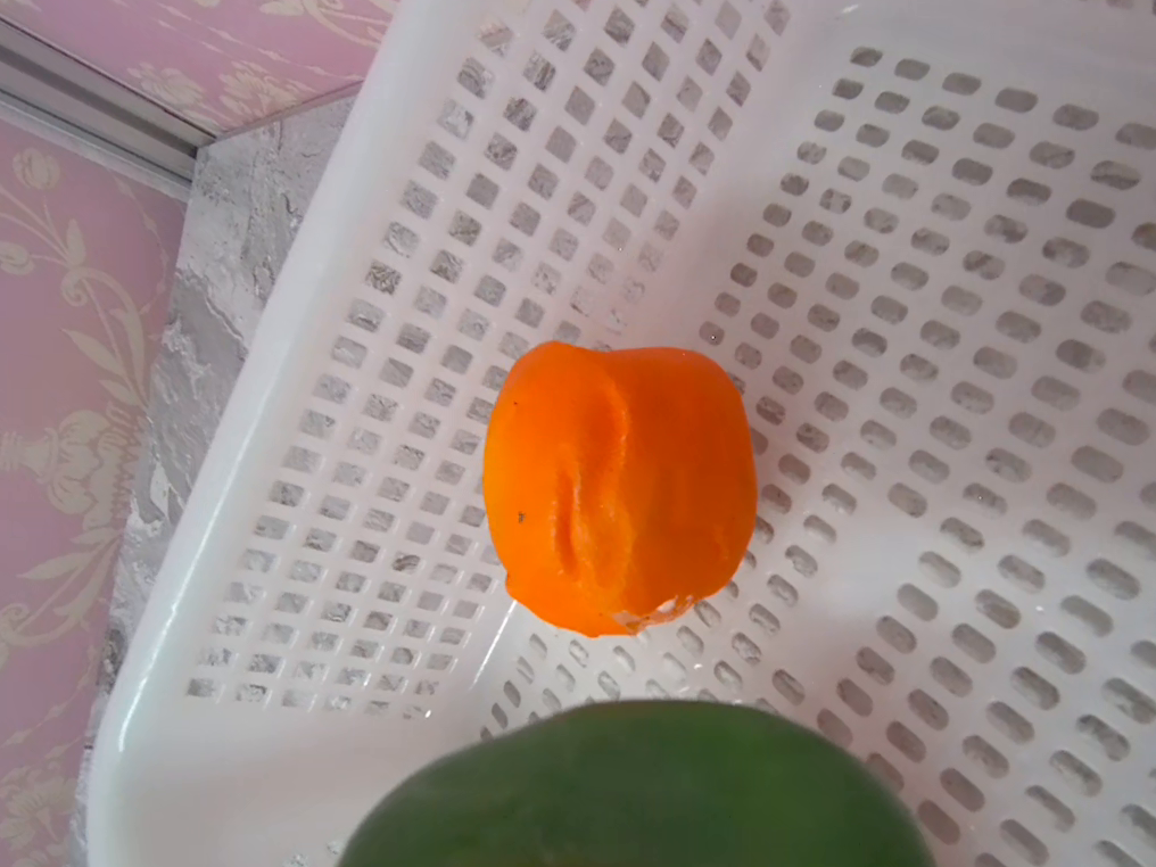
The orange is at a depth of 17.4 centimetres.
The physical width of the orange comes out to 6.9 centimetres.
